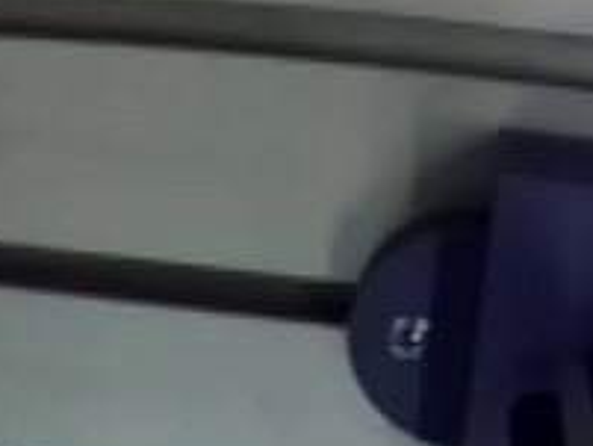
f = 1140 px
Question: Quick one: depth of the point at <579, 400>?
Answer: Roughly 16 centimeters.

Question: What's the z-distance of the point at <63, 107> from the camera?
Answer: Roughly 20 centimeters.

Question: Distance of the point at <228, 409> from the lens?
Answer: Roughly 22 centimeters.

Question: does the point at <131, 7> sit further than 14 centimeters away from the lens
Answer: Yes.

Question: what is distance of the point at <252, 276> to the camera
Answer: Roughly 22 centimeters.

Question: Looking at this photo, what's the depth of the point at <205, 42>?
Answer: Roughly 20 centimeters.

